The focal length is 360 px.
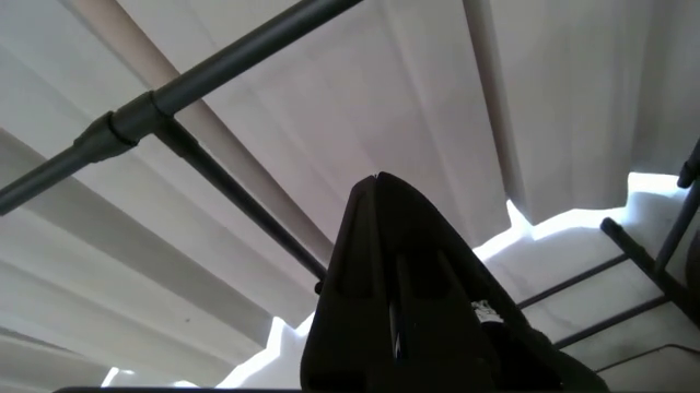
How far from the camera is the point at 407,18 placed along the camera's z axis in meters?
0.63

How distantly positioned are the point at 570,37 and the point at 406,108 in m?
0.36

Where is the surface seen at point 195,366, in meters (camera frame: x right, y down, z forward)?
(-0.502, 0.554, 1.164)

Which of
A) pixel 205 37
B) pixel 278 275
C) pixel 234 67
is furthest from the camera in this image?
pixel 278 275

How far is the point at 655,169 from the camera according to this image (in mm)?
1133

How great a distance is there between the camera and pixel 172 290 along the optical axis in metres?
0.95

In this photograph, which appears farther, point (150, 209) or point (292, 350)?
point (292, 350)

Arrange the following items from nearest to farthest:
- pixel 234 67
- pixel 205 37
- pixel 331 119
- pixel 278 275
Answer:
pixel 234 67 < pixel 205 37 < pixel 331 119 < pixel 278 275

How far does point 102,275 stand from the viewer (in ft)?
2.75

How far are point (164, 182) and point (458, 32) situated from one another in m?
0.68

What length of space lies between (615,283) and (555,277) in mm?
158

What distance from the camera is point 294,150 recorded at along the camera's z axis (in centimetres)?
78.5

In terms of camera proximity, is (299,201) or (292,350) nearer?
(299,201)

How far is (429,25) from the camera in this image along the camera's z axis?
0.65 m

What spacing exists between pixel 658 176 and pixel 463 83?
882 mm

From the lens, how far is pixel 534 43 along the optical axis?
2.380 feet

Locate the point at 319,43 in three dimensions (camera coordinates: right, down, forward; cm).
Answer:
(-4.9, -27.1, 62.1)

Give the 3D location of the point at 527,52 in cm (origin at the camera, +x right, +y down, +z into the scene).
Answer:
(37.5, -30.4, 74.1)

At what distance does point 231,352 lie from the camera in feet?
3.96

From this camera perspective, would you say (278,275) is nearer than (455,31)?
No

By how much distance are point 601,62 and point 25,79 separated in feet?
3.62

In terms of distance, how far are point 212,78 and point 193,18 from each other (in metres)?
0.37

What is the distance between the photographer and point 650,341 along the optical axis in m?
0.96
